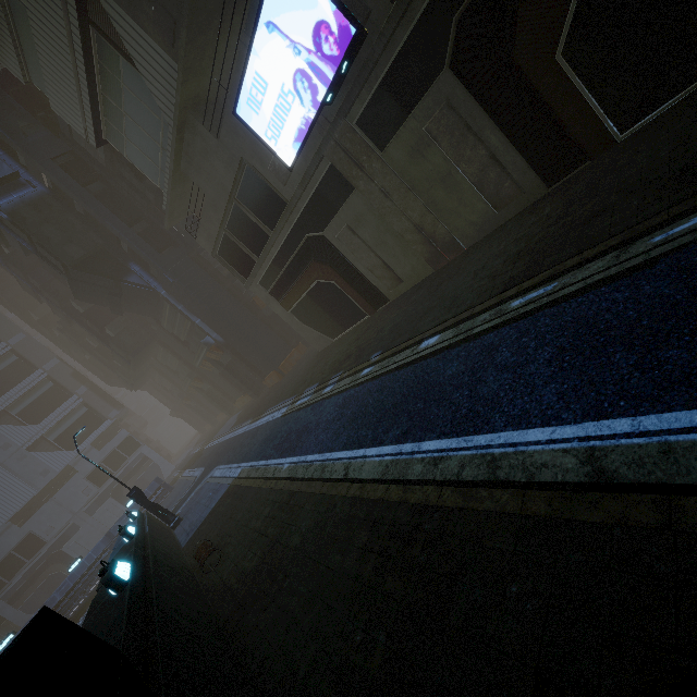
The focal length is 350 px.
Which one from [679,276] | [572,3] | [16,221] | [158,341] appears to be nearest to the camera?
[679,276]

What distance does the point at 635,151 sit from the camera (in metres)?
7.48

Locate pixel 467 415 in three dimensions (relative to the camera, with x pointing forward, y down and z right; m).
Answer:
(5.52, 1.06, 1.89)

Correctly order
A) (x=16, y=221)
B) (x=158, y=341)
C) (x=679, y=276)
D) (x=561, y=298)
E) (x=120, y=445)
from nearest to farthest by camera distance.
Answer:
(x=679, y=276), (x=561, y=298), (x=16, y=221), (x=158, y=341), (x=120, y=445)

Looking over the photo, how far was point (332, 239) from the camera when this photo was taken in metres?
15.5

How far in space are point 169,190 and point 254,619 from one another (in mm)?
19277

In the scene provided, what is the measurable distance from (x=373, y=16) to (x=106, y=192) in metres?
25.6

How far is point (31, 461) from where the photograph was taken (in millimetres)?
48469

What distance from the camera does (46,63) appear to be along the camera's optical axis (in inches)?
669

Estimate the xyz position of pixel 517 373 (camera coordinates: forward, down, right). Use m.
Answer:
(5.30, 0.37, 2.58)

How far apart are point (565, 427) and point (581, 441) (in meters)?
0.29

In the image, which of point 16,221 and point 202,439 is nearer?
point 16,221

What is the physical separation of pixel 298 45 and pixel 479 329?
10.2 metres

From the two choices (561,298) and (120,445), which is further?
(120,445)

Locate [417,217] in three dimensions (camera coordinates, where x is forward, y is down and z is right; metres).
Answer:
(12.58, -4.74, 2.50)

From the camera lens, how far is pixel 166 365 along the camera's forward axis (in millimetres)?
44094

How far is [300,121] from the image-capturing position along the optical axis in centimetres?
1217

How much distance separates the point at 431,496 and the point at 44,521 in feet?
210

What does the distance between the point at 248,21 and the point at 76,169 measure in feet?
74.5

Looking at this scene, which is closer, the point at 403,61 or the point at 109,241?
the point at 403,61

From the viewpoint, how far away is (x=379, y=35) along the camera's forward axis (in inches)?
369

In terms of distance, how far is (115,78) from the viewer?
16234 millimetres

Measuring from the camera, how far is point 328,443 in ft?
31.2
